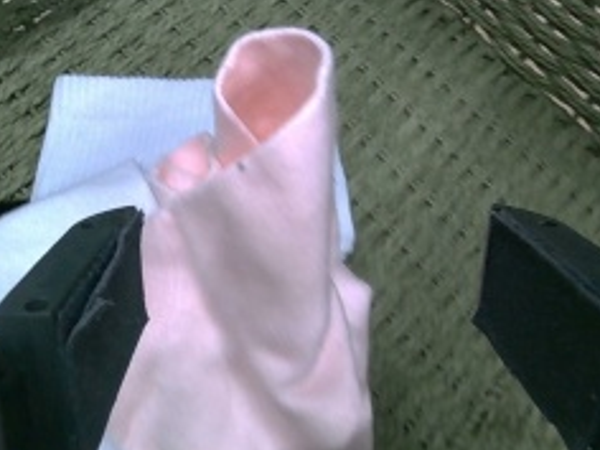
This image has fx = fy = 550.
- For this image, determine the depth of the spot at pixel <532, 339>. I need it in cm. Number only.
= 9
- At what distance from the camera does the spot at pixel <153, 125> appear? I need it in cm. Number only.
= 22
- If I drew a straight line from the spot at pixel <469, 321> to the spot at pixel <463, 39>, how long would it be? I need it in cm. Number only.
= 14
- Is the spot at pixel <34, 85> nearer than 10 centimetres to the camera or not? Return a boolean.
= False
- What's the camera's distance to the spot at pixel <230, 39>? I need it in cm. Number only.
= 25
- Depth to the spot at pixel <463, 39>, please. I need it in cm. Number only.
= 28
